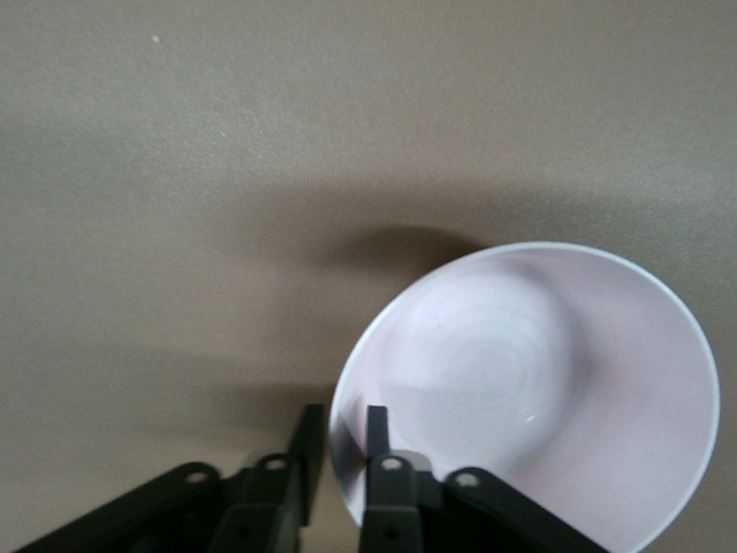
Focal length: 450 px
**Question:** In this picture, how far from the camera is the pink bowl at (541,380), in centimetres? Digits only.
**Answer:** 16.1

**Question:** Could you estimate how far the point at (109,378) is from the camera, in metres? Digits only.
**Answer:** 0.171

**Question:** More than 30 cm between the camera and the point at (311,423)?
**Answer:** No.

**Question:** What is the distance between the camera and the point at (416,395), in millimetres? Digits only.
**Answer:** 160

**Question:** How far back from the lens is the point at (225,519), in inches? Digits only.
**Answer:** 3.6

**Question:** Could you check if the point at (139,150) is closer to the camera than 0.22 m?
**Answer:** Yes.

